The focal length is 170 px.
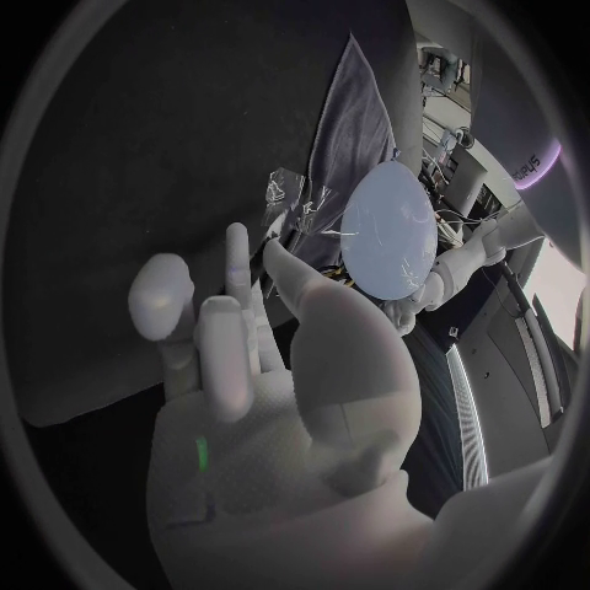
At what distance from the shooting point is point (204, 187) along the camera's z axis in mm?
123

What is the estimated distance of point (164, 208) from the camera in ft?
0.356

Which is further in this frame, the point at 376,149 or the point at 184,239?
the point at 376,149

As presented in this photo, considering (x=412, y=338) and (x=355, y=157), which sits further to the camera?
(x=412, y=338)

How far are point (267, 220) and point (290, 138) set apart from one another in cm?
8.1

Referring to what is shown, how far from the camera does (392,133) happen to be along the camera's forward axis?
0.241 meters

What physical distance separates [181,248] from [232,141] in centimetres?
9.3

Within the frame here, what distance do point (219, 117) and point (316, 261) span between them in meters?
0.283

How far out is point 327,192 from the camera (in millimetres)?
205

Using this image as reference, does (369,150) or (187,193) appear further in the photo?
(369,150)

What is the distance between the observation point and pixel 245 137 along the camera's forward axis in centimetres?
11.9

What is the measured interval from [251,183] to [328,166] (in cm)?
10.0

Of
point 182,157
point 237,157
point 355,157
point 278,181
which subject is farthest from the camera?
point 355,157

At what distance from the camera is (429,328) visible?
195.0 cm

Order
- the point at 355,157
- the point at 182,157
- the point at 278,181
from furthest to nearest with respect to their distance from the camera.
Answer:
the point at 355,157, the point at 278,181, the point at 182,157

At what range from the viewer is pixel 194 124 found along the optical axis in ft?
0.288

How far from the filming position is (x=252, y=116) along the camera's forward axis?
0.363 ft

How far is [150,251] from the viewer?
0.385 feet

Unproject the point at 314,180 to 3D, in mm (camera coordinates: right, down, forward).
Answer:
(30, -117, 191)

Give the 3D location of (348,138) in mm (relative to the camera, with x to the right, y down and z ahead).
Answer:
(83, -179, 189)

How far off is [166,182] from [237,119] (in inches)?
2.82

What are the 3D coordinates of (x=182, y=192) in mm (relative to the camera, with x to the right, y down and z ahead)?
(-91, -69, 113)

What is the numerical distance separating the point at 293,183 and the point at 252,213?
5.6 cm
